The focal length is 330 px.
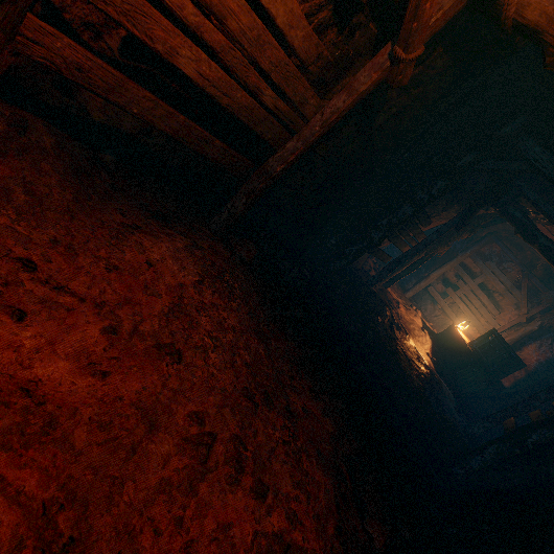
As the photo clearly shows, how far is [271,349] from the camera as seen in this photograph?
3.71m

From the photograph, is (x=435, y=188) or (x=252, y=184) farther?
(x=435, y=188)

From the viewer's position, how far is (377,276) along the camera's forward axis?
9.26 meters

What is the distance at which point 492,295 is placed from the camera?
1295 cm

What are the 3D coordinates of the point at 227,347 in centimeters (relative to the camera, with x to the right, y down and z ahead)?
(-46, 65, 313)

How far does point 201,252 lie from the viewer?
12.1 ft

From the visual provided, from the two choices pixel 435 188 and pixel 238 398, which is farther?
pixel 435 188

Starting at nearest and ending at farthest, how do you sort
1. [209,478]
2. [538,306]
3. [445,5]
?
[209,478] < [445,5] < [538,306]

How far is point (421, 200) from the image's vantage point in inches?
246

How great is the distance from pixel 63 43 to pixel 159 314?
2.01 meters

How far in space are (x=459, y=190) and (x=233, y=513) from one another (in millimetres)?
7576

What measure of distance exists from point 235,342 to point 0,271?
1.86 m

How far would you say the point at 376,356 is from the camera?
627 centimetres

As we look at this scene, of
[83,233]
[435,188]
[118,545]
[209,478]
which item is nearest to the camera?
[118,545]

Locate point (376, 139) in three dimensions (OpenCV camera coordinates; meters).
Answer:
(1.55, -2.13, 5.09)

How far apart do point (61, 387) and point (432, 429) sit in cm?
591

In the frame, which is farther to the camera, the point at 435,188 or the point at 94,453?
the point at 435,188

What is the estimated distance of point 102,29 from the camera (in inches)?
114

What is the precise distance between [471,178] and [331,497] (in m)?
7.70

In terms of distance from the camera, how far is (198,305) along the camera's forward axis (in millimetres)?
3176

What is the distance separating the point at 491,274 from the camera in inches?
499

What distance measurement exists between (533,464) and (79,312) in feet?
20.3

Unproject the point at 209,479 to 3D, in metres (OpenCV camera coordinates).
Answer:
(-0.44, 1.34, 2.27)
